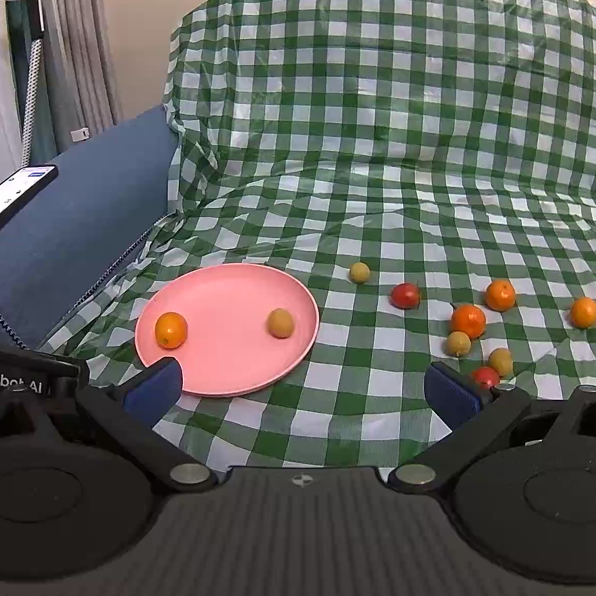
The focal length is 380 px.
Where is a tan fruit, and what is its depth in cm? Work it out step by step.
Position in the image: (280, 323)
Endpoints: (278, 308), (282, 338)
Apparent span = √((282 − 278)² + (338 − 308)²) = 30 px
Actual span ≈ 3.4 cm
Distance from the camera = focal length × actual span ÷ apparent span = 380 × 3.4 ÷ 30 = 43.1 cm
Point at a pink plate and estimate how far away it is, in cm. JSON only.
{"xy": [226, 365], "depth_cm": 38.1}
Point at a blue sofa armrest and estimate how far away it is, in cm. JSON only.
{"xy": [52, 247], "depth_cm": 37.4}
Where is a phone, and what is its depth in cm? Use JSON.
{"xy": [6, 201], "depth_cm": 34.7}
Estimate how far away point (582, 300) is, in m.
0.391
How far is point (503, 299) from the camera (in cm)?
41.9
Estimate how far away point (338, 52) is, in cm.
64.8
